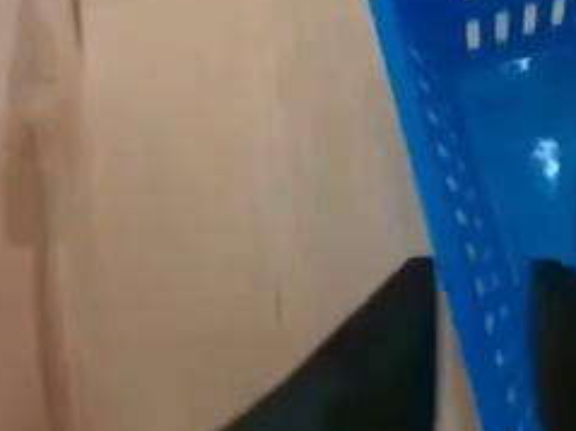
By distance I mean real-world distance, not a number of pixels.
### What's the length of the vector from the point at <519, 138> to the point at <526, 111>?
Around 7 millimeters.

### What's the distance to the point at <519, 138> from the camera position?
Somewhere near 192 millimeters.

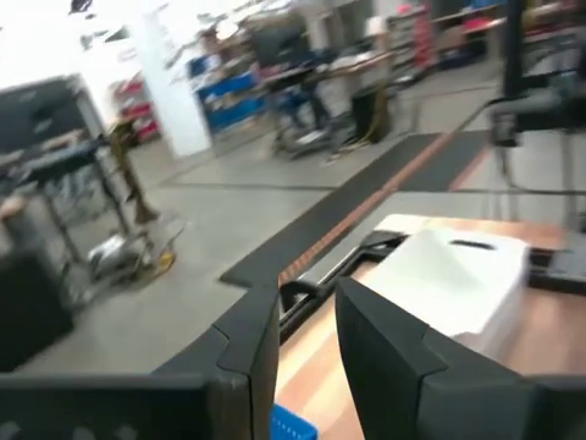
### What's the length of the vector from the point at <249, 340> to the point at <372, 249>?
Around 666 millimeters.

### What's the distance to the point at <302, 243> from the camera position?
Somewhere near 2716 millimeters.

